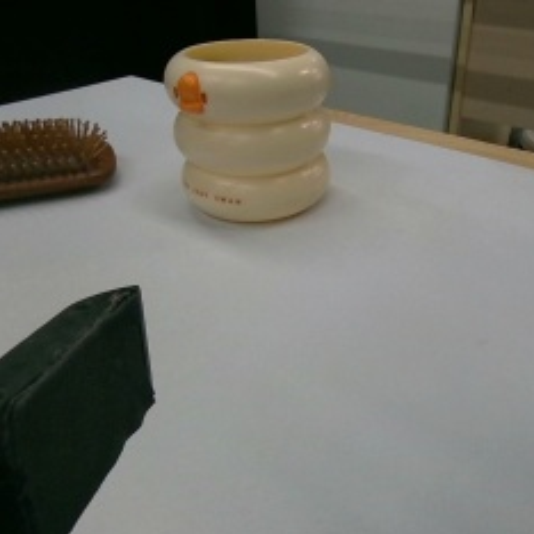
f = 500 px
### gripper aperture needed for the cup near x=249, y=126?
1) 0.057 m 2) 0.168 m 3) 0.098 m
3

### how far between the cup near x=249, y=126 and the hairbrush near x=10, y=160
1) 0.082 m 2) 0.126 m 3) 0.194 m
3

### The hairbrush near x=10, y=160 vs the cup near x=249, y=126, which is nearer the lens?
1) the cup 2) the hairbrush
1

